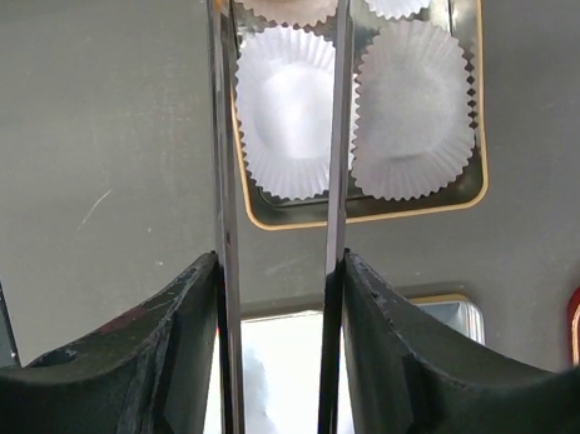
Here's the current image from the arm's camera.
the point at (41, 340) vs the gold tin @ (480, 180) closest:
The gold tin @ (480, 180)
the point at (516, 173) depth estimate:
27.5 centimetres
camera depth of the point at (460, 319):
29.6 centimetres
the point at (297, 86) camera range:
24.6 centimetres
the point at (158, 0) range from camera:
25.9 centimetres
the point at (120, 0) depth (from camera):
26.0 centimetres
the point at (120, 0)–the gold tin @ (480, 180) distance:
20.9 centimetres
